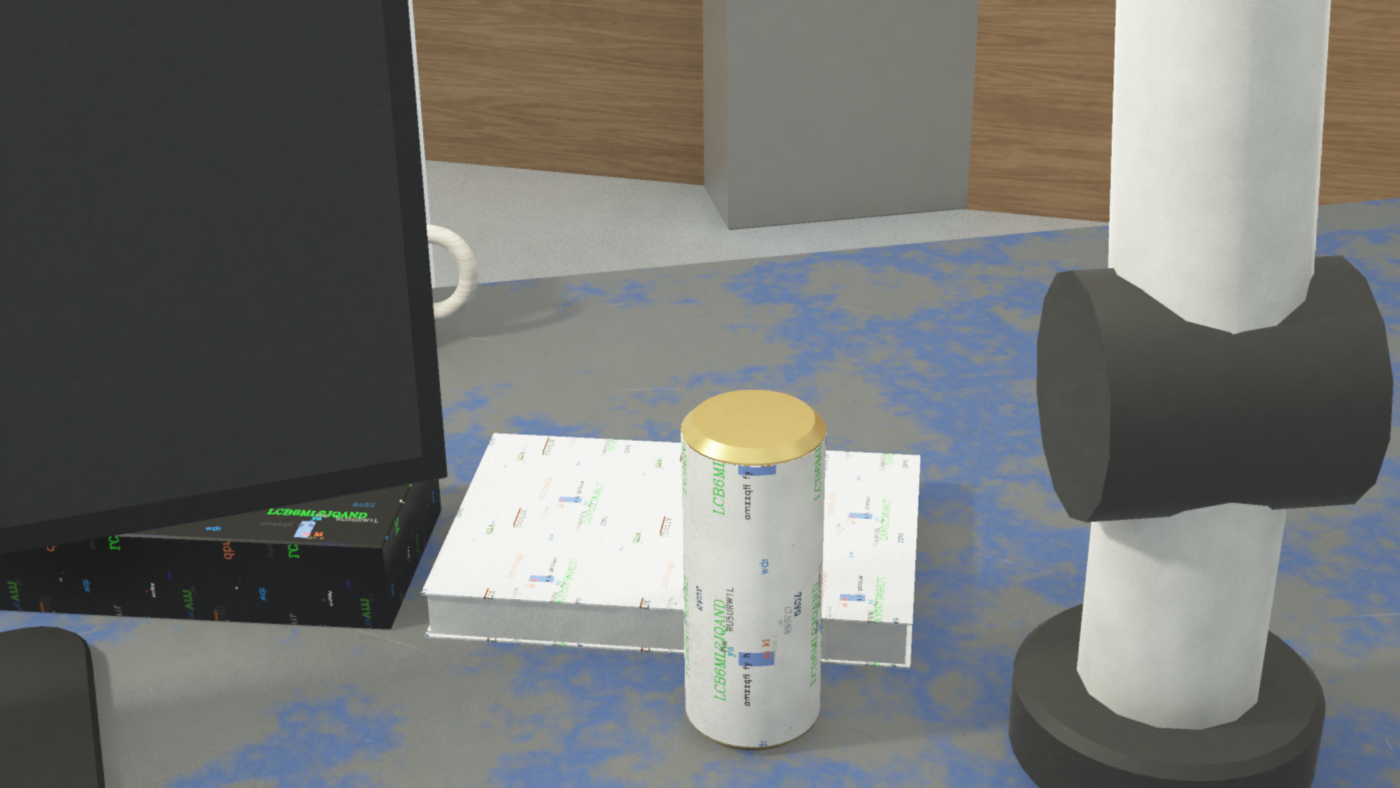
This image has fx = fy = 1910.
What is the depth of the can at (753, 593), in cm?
74.0
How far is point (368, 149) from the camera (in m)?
0.665
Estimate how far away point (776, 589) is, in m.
0.700
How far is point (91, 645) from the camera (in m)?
0.805
